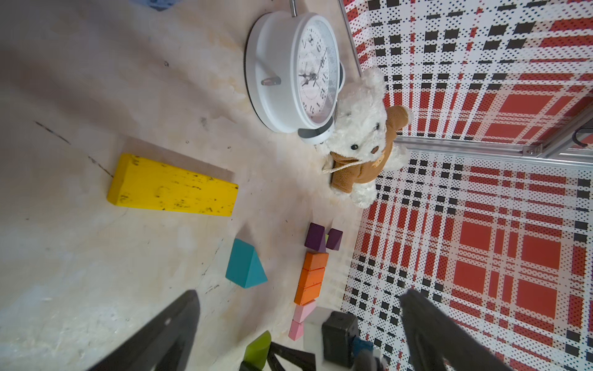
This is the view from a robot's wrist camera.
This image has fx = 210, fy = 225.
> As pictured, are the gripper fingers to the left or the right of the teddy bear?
Left.
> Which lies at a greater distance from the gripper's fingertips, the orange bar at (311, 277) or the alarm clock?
The orange bar.
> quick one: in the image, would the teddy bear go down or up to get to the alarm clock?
Up.
